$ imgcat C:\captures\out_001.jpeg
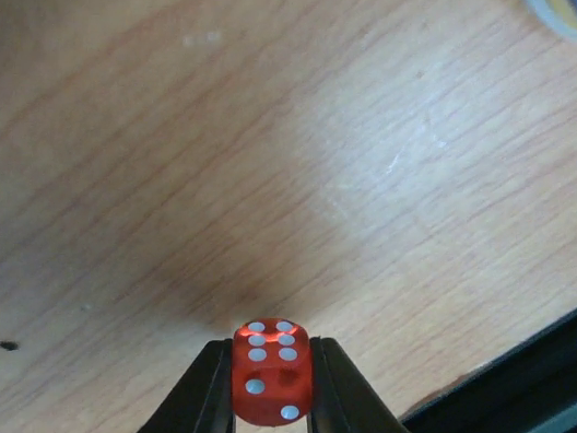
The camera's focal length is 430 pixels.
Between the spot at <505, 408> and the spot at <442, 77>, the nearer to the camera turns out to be the spot at <442, 77>.
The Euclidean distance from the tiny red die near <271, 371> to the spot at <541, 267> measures 7.7 cm.
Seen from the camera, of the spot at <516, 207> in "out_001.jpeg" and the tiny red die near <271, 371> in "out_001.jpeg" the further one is the spot at <516, 207> in "out_001.jpeg".
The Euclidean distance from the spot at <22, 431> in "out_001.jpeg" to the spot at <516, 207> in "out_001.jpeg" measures 13.7 cm.
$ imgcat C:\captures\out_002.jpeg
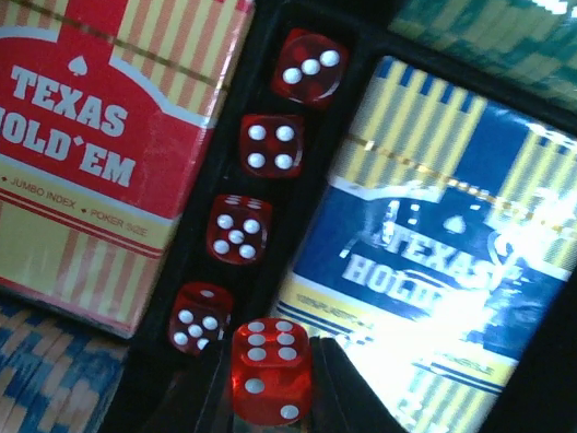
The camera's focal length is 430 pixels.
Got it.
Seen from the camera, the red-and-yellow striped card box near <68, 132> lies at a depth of 10.0 cm.
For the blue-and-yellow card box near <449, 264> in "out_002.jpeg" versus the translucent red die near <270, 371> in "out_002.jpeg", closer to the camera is the translucent red die.
